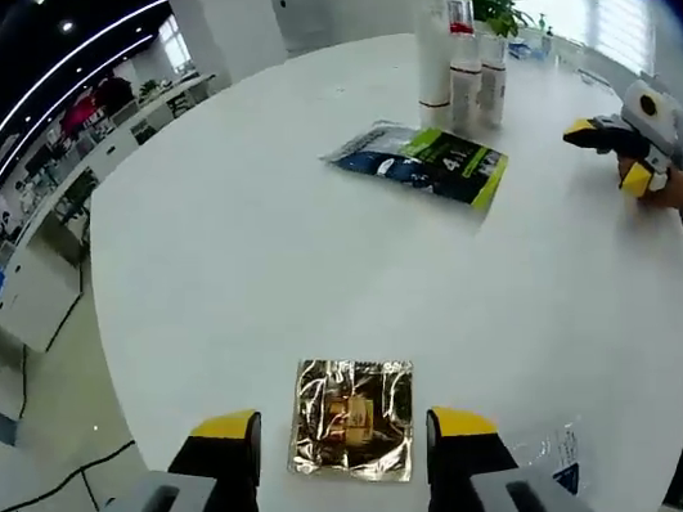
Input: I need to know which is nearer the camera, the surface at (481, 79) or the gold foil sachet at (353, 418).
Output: Going with the gold foil sachet at (353, 418).
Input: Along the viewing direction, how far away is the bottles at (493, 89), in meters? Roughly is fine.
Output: I'd say 0.22 m.
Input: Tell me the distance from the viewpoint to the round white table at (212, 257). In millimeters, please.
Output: Roughly 204 mm from the viewpoint.
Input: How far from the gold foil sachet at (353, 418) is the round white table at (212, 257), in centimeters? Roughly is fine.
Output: It comes to 16 cm.
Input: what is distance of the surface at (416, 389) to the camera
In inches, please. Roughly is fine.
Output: Looks like 5 in.
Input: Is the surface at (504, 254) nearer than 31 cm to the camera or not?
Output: yep
